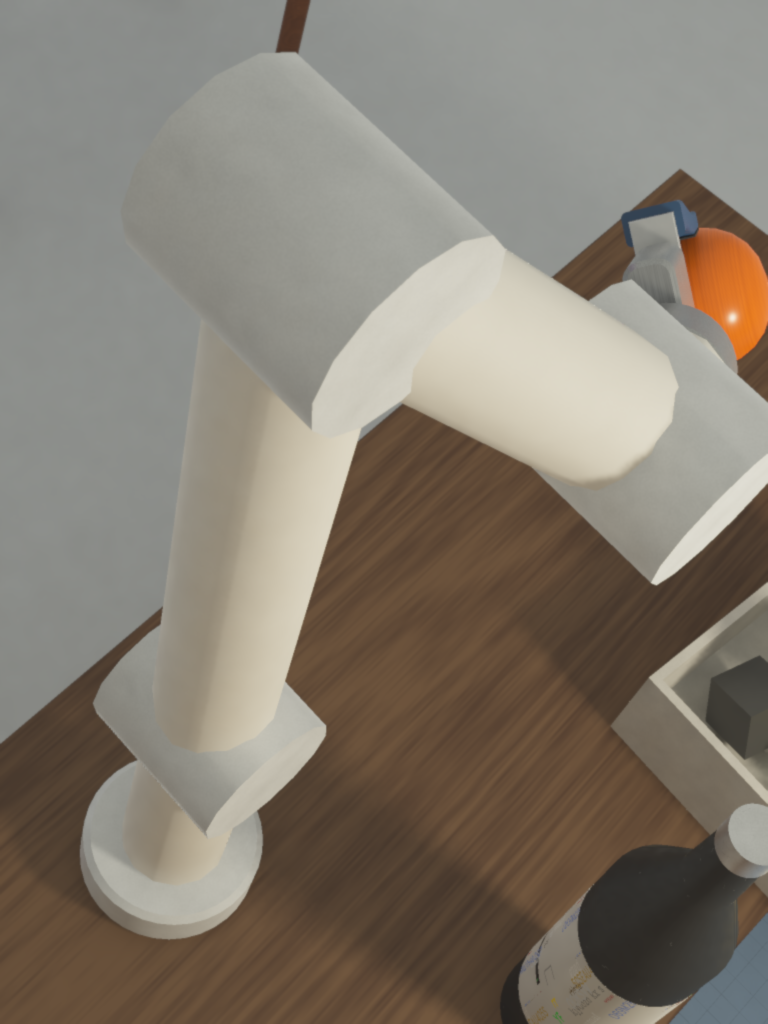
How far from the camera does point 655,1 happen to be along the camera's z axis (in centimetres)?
257.8

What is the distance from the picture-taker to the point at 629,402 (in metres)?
0.586

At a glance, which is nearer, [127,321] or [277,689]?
[277,689]

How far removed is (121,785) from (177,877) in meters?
0.070

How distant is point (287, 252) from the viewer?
1.551 feet

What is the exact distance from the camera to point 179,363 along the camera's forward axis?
2009 millimetres

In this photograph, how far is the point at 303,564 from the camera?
2.112 feet

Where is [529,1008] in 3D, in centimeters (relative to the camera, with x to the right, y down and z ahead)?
(8.4, 28.7, 95.2)

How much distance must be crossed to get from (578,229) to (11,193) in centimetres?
76.5

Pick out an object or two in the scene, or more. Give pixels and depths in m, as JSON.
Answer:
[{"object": "bottle", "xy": [643, 932], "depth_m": 0.824}]

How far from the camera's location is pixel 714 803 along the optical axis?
42.22 inches

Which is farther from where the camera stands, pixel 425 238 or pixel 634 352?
pixel 634 352

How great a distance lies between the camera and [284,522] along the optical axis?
603mm

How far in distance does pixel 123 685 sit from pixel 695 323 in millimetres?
329

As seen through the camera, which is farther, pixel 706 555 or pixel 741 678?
pixel 706 555

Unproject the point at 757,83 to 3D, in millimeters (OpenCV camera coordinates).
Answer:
(573, -657, 2527)

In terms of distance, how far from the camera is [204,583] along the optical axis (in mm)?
656

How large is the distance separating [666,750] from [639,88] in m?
1.599
